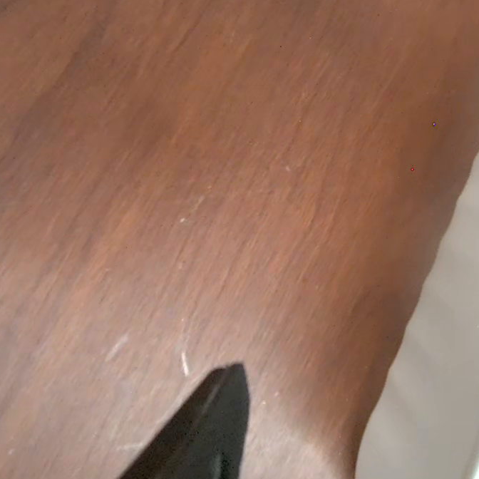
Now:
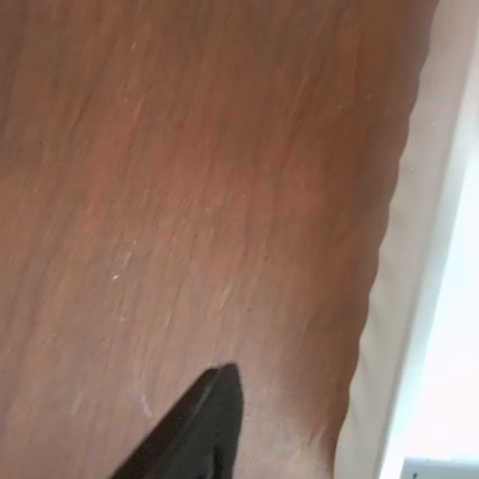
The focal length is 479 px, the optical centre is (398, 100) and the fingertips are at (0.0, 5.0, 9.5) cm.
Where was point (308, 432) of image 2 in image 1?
[333, 414]
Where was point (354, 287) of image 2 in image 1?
[406, 274]
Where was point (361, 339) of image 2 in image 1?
[409, 327]
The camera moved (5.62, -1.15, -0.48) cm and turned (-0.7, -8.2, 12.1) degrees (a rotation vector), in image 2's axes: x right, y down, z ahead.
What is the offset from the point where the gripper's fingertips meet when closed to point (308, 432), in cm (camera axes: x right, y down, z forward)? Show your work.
Match in image 1: (333, 414)
Lens distortion: small
Without the rotation = (333, 414) rotated by (0.7, 8.2, -12.1) degrees = (468, 405)
Parallax in x = 468 − 308 = 160 px
Pixels from centre = 468 − 398 = 70 px
Depth = (focal length × move right − pixels from centre × move ahead) ÷ parallax = (479 × 5.62 − 70 × (-0.48)) ÷ 160 = (2691.98 − (-33.6)) ÷ 160 = 2725.58 ÷ 160 = 17.0 cm
Right of the camera ≈ -3.2 cm
Down from the camera ≈ 11.0 cm
Offset = (right, down, depth) − fingertips = (-3.2, 11.0, 17.0) − (0.0, 5.0, 9.5) = (-3.2, 6.0, 7.5) cm
Between the fingers? no
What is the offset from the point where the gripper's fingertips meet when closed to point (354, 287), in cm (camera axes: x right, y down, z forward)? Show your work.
Match in image 1: (406, 274)
Lens distortion: small
Without the rotation = (406, 274) rotated by (0.7, 8.2, -12.1) degrees = (511, 258)
Parallax in x = 511 − 354 = 157 px
Pixels from centre = 511 − 398 = 113 px
Depth = (focal length × move right − pixels from centre × move ahead) ÷ parallax = (479 × 5.62 − 113 × (-0.48)) ÷ 157 = (2691.98 − (-54.24)) ÷ 157 = 2746.22 ÷ 157 = 17.5 cm
Right of the camera ≈ -1.6 cm
Down from the camera ≈ 6.4 cm
Offset = (right, down, depth) − fingertips = (-1.6, 6.4, 17.5) − (0.0, 5.0, 9.5) = (-1.6, 1.4, 8.0) cm
Between the fingers? no
